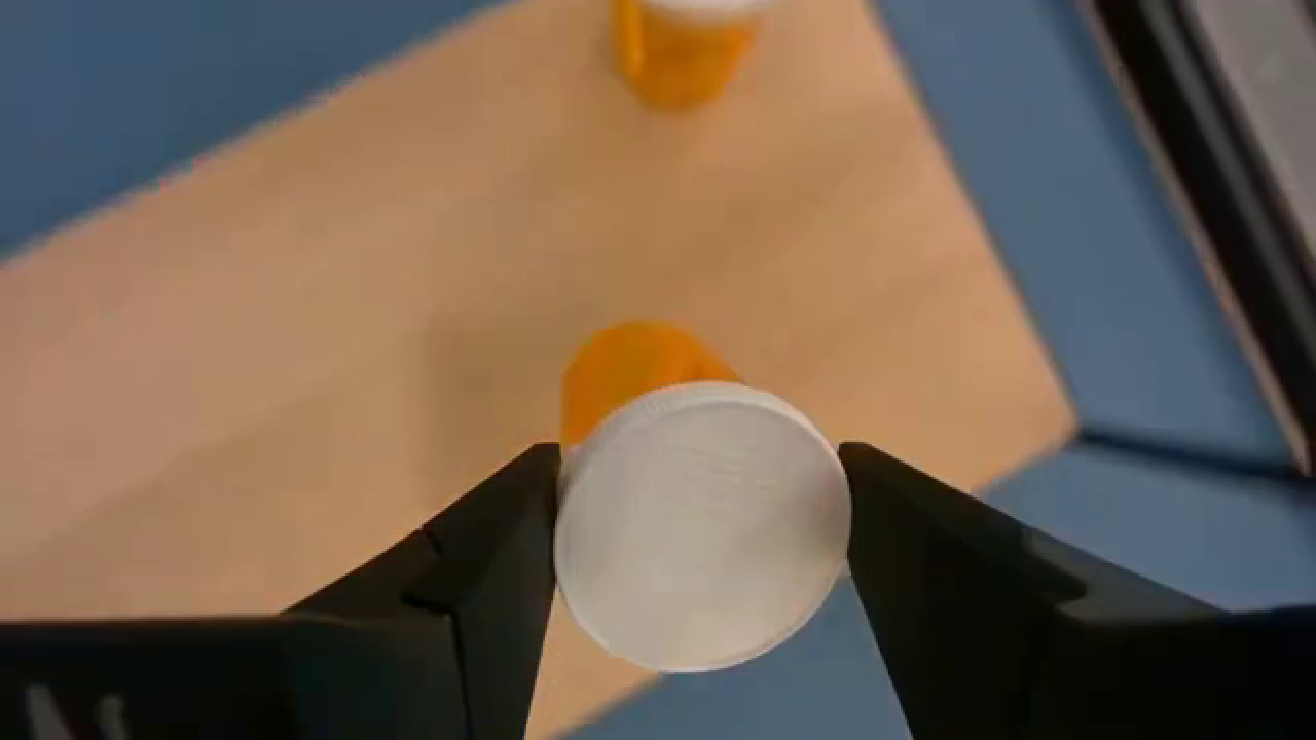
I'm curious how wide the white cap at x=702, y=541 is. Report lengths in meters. My estimate is 0.041 m.
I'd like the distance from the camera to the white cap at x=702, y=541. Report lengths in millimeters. 93 mm or so.
